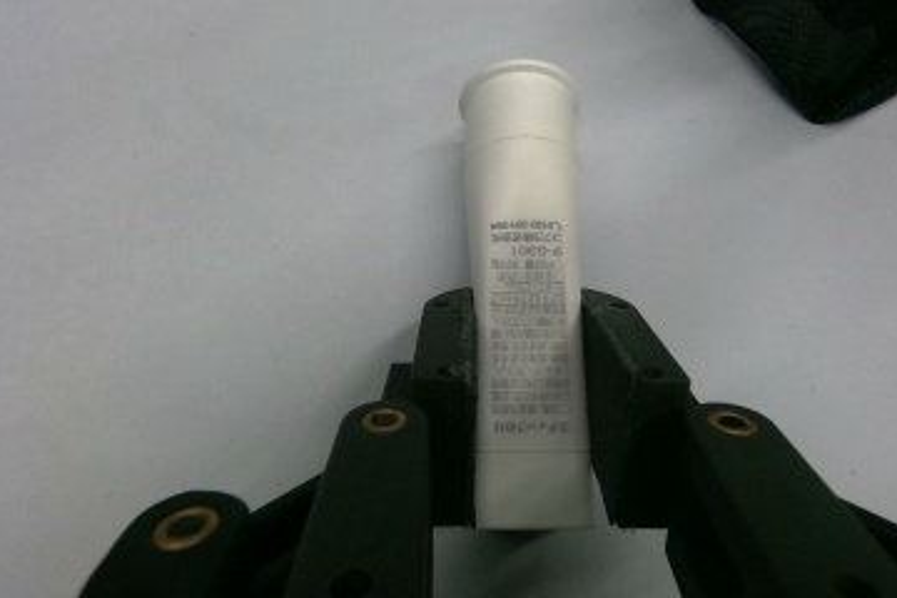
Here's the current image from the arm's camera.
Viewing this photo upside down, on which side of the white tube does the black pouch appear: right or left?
Left

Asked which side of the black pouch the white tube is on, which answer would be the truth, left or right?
Left

